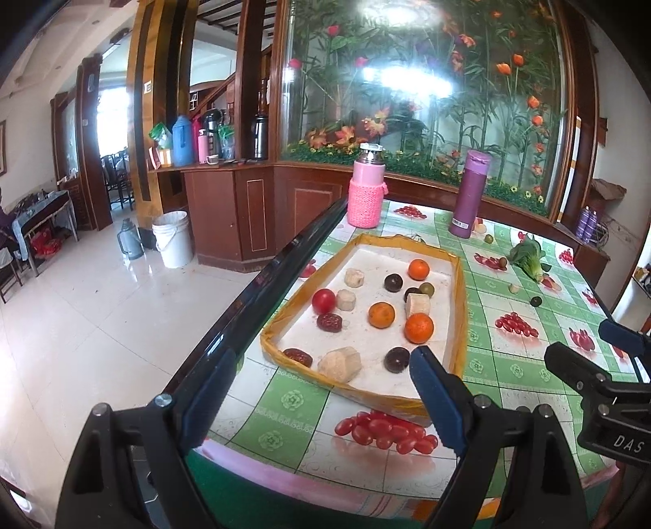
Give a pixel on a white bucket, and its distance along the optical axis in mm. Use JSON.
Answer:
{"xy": [173, 240], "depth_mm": 1563}

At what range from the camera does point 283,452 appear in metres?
0.166

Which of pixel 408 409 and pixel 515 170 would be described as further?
pixel 515 170

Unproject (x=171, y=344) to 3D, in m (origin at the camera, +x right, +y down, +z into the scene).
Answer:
(-0.794, 0.339, 1.117)

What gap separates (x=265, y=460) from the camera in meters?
0.156

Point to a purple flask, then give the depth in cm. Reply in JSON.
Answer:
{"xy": [466, 193], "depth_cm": 50.2}

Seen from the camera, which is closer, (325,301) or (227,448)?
(227,448)

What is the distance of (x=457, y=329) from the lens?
0.252m

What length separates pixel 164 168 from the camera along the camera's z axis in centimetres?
136.9

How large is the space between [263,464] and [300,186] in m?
1.426

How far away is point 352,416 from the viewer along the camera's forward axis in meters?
0.201

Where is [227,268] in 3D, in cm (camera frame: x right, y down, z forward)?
(-67.0, -8.4, 168.9)

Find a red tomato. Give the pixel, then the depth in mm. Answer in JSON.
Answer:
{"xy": [324, 300], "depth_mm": 291}

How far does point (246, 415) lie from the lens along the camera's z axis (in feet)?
0.633

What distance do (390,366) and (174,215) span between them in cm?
198.0

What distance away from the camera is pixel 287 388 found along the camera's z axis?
22.3cm

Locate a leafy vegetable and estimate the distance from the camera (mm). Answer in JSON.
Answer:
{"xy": [529, 259], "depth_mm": 426}

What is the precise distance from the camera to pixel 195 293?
147.3cm

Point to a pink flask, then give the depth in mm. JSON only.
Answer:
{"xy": [365, 191], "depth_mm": 490}

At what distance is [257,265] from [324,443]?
1598 mm

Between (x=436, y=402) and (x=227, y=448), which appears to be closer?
(x=436, y=402)

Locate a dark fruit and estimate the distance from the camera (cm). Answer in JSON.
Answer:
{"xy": [536, 301], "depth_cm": 33.0}

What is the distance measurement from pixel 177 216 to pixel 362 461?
200.4 centimetres
